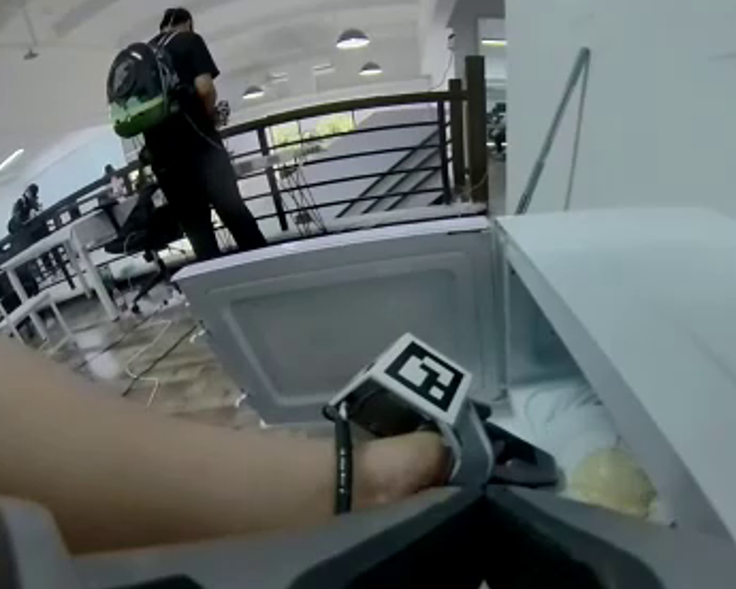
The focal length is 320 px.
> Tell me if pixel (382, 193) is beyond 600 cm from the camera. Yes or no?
No
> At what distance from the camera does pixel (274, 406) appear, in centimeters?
About 44.7 cm
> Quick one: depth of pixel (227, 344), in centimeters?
About 40.0 cm
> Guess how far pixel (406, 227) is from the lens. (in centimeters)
About 31.3 cm
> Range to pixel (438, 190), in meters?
About 2.723 m
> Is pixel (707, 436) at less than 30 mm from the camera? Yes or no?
No
